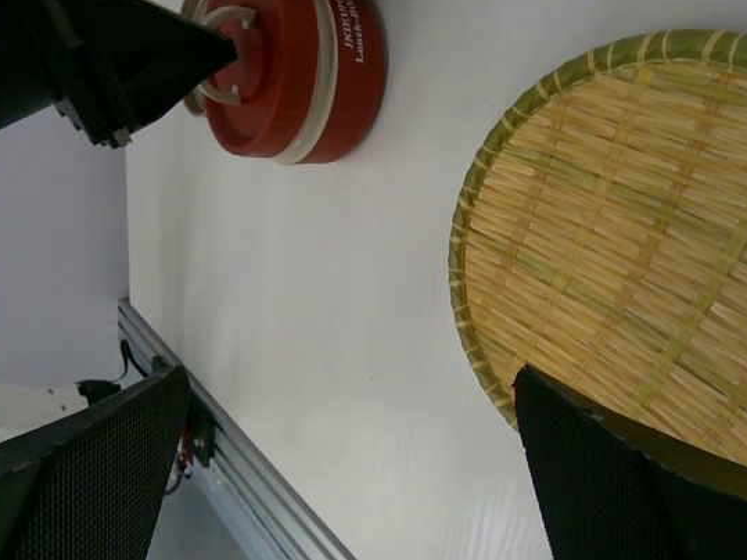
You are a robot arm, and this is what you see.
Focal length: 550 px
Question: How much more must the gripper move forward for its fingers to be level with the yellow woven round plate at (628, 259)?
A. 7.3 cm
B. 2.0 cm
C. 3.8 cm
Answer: A. 7.3 cm

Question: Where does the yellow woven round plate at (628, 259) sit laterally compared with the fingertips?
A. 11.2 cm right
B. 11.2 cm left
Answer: A. 11.2 cm right

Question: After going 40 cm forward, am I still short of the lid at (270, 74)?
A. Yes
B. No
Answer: B. No

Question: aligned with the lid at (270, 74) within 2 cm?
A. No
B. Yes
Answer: A. No

